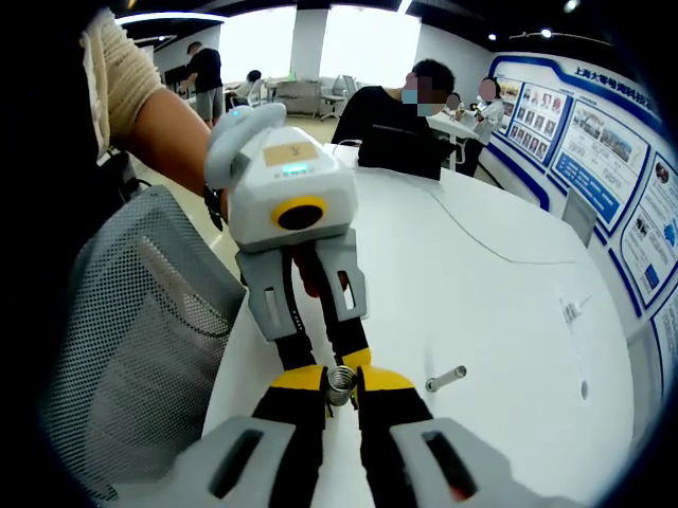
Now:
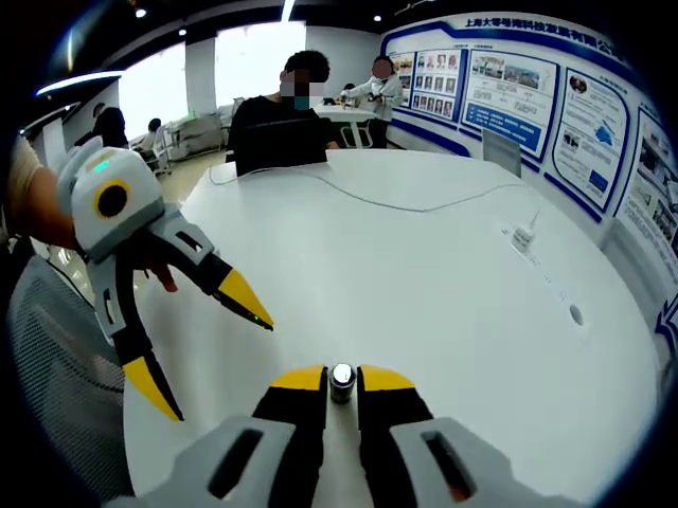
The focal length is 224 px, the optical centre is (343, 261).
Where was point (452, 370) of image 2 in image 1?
[495, 394]
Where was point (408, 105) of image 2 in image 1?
[505, 133]
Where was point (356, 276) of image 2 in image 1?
[455, 302]
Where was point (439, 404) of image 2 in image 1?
[480, 413]
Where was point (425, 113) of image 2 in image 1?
[519, 147]
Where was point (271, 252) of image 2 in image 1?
[394, 258]
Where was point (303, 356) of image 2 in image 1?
[410, 352]
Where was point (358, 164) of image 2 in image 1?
[464, 193]
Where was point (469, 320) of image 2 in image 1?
[516, 362]
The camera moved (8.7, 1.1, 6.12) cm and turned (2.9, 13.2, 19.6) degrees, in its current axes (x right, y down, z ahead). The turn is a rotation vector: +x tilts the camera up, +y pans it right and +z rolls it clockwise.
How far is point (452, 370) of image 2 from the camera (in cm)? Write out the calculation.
Match in image 1: (495, 394)
Lens distortion: too large to triangulate
Depth by eye ≈ 16.5 cm
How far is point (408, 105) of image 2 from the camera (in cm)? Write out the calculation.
Match in image 1: (505, 133)
Lens distortion: too large to triangulate
Depth by eye ≈ 289.7 cm
